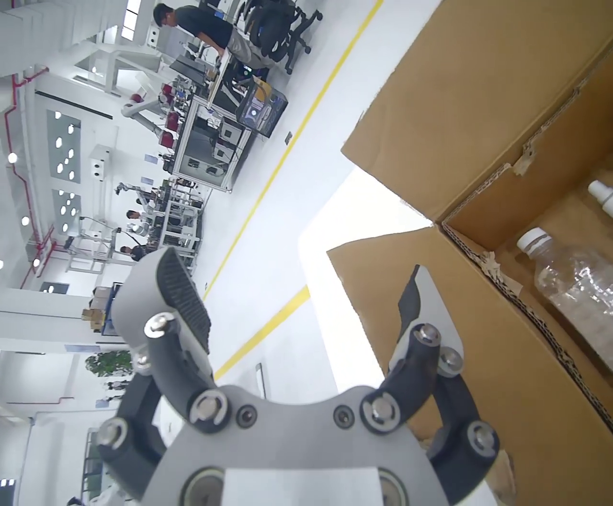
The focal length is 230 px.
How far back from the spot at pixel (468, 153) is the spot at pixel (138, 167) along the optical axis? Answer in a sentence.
Compared with the spot at pixel (468, 153), the spot at pixel (138, 167) is farther from the lens by 15.3 ft.
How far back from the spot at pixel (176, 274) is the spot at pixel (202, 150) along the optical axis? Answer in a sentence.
Compared with the spot at pixel (176, 274), the spot at pixel (202, 150) is farther from the lens by 10.2 ft.
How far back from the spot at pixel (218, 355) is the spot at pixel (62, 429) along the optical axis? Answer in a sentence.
Compared with the spot at pixel (218, 355), the spot at pixel (62, 429) is farther from the lens by 2.8 ft.
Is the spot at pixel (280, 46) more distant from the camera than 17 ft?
No
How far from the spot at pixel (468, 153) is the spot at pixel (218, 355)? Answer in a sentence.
A string stretched from the spot at pixel (218, 355) to the spot at pixel (468, 153) would measure 10.5 ft.
